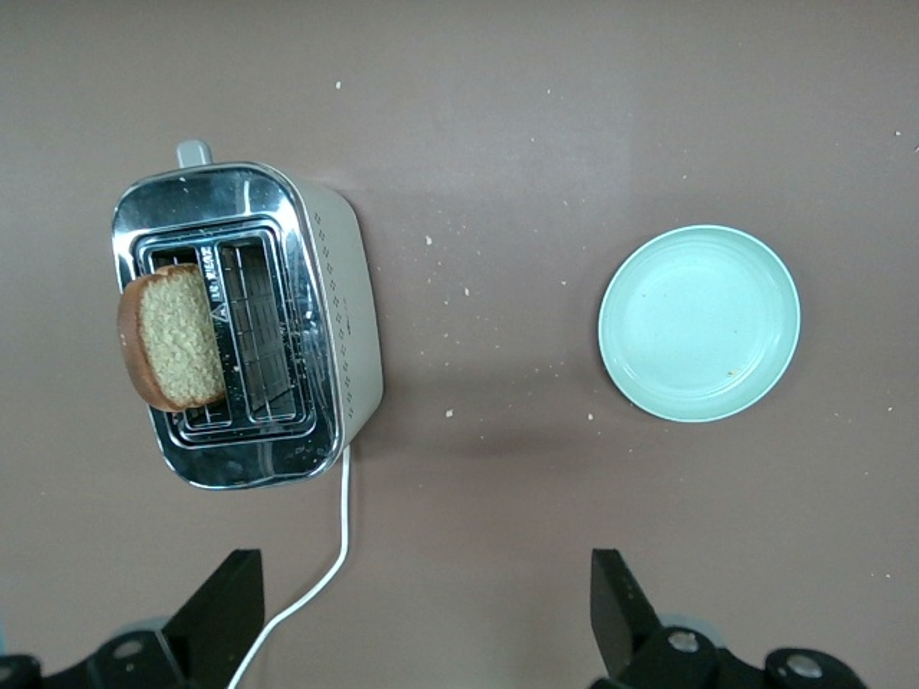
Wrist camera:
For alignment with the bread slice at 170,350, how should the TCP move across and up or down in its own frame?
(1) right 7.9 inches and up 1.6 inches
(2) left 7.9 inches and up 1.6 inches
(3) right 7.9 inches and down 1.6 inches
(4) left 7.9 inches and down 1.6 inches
2

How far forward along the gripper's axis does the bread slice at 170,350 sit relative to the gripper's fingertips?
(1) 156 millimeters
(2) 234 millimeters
2

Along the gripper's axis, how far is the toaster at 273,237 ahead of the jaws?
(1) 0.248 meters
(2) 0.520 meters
1

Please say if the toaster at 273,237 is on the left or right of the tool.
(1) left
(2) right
1

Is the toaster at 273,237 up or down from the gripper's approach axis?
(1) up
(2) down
1

